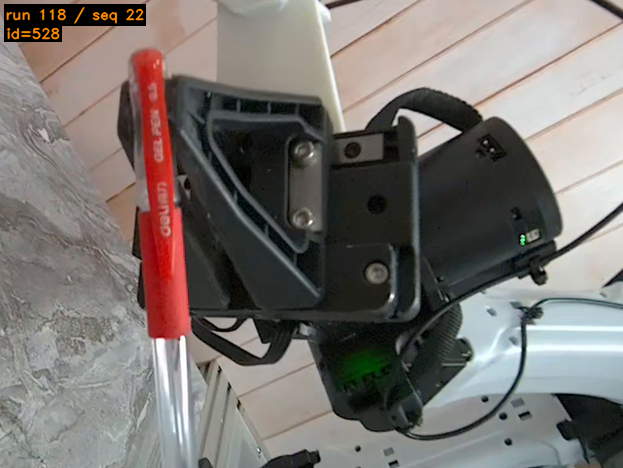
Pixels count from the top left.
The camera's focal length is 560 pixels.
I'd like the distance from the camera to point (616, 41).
31.7in
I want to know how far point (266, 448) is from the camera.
35.8in
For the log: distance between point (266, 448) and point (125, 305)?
15.4in
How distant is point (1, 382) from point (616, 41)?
30.3in
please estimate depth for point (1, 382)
14.6in
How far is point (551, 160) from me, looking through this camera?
32.7in
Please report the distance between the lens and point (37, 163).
22.4in
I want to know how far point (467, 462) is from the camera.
19.7in
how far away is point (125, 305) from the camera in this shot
25.0in
